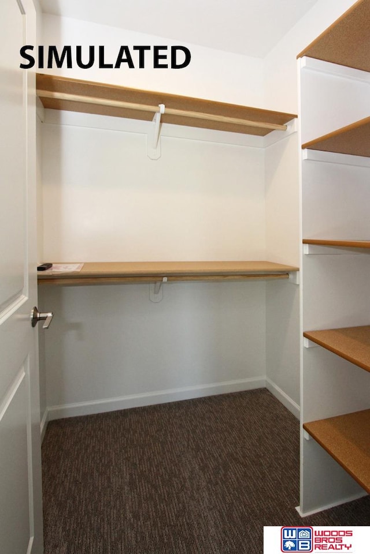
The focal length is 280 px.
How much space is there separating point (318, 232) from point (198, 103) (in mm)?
1063

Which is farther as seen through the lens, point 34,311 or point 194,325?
point 194,325

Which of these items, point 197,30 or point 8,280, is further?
point 197,30

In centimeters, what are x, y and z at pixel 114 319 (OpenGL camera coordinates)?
(-52, -31, -207)

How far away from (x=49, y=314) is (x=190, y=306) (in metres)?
1.32

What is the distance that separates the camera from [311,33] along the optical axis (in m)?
1.80

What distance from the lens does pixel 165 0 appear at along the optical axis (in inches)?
68.1

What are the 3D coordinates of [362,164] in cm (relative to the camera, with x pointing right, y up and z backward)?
(83, 52, -133)

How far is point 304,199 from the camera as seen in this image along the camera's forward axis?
125 centimetres

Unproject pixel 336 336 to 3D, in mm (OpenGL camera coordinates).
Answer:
(660, -258, -1239)

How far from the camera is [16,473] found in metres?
0.81

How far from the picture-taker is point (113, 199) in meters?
2.00

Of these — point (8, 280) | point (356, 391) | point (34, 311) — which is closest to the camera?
point (8, 280)

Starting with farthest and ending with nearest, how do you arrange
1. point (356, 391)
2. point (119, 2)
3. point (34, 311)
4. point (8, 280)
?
point (119, 2) > point (356, 391) > point (34, 311) > point (8, 280)

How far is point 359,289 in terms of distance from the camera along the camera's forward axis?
1357mm

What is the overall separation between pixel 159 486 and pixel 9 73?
1.79 m

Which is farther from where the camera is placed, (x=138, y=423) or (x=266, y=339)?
(x=266, y=339)

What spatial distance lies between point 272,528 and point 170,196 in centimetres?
195

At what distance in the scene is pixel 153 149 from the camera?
2.03 metres

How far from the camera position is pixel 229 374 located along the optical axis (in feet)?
7.68

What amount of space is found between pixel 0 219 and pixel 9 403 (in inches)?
18.9

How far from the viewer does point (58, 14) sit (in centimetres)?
182

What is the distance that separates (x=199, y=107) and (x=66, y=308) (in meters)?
1.58
